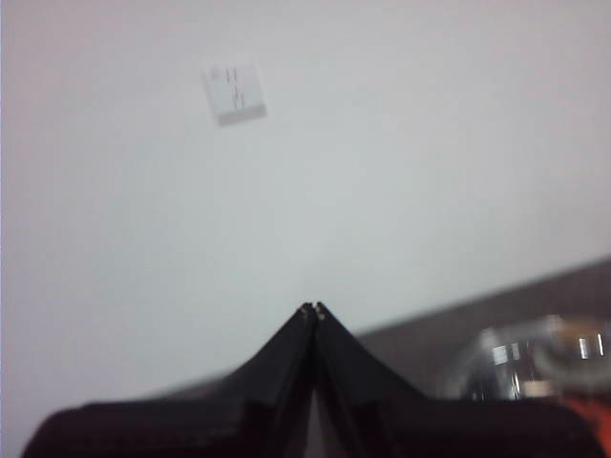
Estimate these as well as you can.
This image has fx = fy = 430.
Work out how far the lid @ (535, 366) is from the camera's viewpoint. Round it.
Approx. 37 cm

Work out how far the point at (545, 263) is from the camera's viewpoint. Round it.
Approx. 93 cm

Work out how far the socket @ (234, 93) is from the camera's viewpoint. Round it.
Approx. 73 cm

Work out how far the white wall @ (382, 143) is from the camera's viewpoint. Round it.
Approx. 80 cm

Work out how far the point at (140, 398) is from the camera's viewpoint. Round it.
Approx. 80 cm

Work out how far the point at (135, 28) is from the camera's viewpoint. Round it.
Approx. 68 cm

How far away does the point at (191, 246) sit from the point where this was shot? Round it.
Approx. 77 cm

